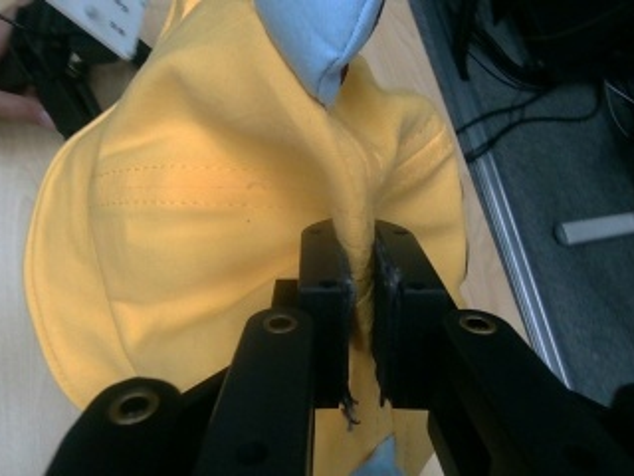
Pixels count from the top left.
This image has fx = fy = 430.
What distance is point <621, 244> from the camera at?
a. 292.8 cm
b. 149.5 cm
b. 149.5 cm
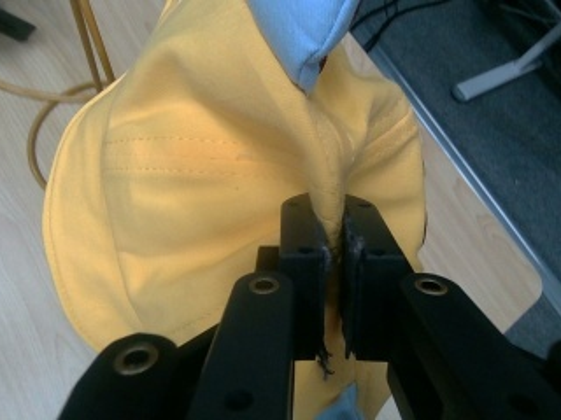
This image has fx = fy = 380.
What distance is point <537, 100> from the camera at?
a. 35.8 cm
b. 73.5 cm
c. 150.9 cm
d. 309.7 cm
c. 150.9 cm
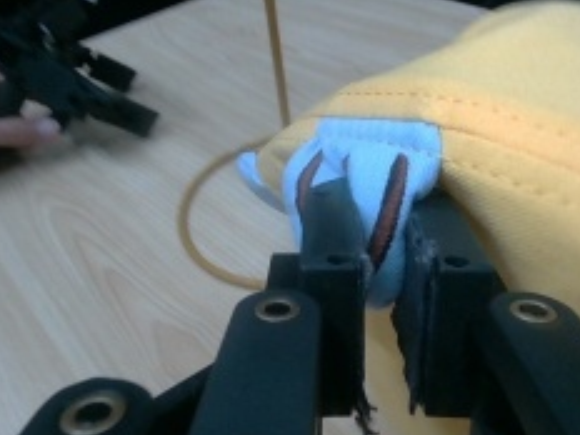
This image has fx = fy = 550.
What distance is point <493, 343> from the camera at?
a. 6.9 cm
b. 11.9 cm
a. 6.9 cm
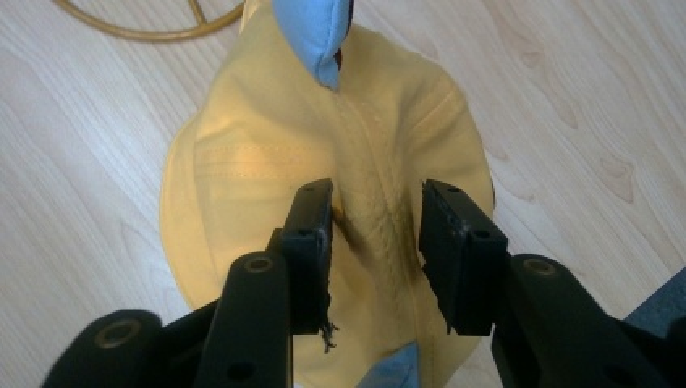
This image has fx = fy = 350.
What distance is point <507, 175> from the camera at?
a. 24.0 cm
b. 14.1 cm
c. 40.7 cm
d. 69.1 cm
a. 24.0 cm
